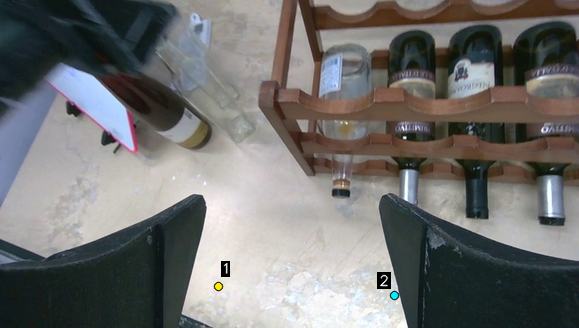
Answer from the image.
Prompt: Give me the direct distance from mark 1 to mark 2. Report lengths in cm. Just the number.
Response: 29.2

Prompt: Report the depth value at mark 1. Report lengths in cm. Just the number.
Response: 51.3

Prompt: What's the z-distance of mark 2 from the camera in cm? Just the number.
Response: 45.0

